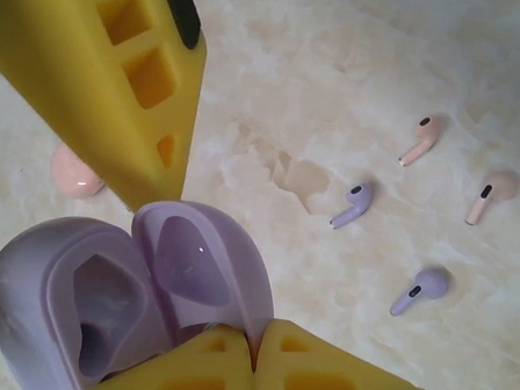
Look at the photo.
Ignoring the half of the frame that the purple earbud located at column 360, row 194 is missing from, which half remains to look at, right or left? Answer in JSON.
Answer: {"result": "right"}
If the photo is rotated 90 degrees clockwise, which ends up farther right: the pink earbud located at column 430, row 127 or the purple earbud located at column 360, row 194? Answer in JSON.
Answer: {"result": "the pink earbud"}
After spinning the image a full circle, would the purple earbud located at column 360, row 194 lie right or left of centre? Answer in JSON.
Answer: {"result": "right"}
